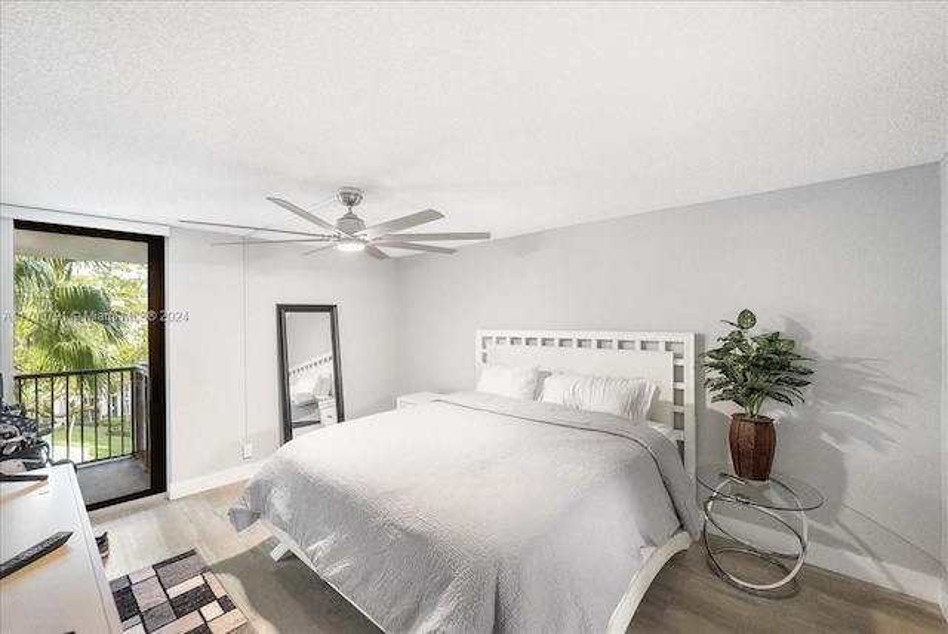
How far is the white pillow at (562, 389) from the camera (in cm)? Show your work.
Opposite edges: (543, 380), (581, 380)
Actual size ≈ 31.1 cm
Apparent size = 581 - 543 = 38 px
Focal length ≈ 410 px
Distance from the camera = focal length · actual size / apparent size = 410 · 31.1 / 38 = 335.6 cm
